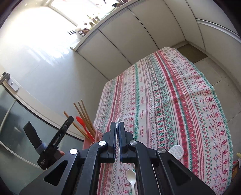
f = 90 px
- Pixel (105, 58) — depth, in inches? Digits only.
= 42
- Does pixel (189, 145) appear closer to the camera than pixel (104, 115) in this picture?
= yes
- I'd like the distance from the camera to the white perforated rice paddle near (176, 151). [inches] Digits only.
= 7
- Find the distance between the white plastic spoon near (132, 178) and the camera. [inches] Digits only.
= 8
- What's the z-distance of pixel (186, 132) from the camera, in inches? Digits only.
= 8
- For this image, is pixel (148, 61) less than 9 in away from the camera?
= no
